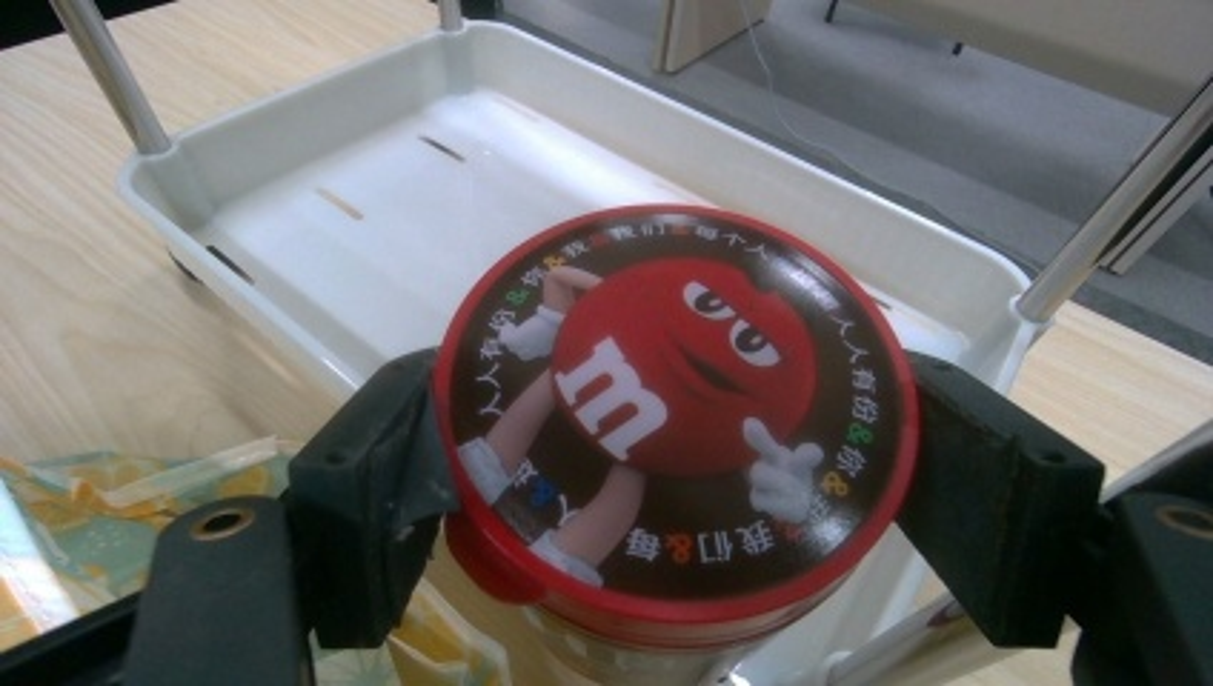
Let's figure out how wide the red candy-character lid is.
2.4 inches
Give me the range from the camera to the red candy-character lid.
3.0 inches
